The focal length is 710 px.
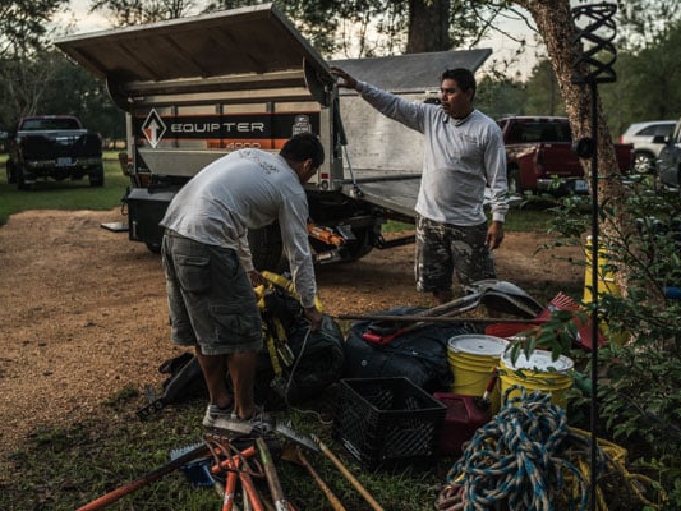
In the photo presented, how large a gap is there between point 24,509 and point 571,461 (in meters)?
2.45

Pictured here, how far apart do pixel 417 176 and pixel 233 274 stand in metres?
4.84

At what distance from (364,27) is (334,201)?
10.8 metres

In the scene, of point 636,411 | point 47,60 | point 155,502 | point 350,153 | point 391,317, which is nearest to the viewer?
point 636,411

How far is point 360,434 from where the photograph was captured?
11.6 feet

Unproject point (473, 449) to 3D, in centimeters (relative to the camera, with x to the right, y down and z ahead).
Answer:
(57, 83, 306)

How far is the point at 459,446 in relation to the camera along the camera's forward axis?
367cm

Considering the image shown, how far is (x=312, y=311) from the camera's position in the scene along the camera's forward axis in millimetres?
3761

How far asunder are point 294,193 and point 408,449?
140cm

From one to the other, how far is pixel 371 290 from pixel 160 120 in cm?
315

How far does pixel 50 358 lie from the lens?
5.27 meters

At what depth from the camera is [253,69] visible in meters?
6.91

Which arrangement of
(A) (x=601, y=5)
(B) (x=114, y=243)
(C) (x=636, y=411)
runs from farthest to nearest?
1. (B) (x=114, y=243)
2. (C) (x=636, y=411)
3. (A) (x=601, y=5)

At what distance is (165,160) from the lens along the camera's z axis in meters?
8.17

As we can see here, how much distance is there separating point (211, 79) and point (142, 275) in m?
2.39

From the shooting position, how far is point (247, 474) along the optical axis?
298 centimetres

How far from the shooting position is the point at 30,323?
6199 millimetres

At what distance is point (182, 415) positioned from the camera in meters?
4.17

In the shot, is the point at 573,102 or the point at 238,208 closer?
the point at 238,208

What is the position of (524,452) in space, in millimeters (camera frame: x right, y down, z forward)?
(732, 785, 2833)

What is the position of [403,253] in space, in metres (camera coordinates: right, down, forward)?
(0.86, -0.03, 9.83)

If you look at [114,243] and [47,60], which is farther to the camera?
[47,60]
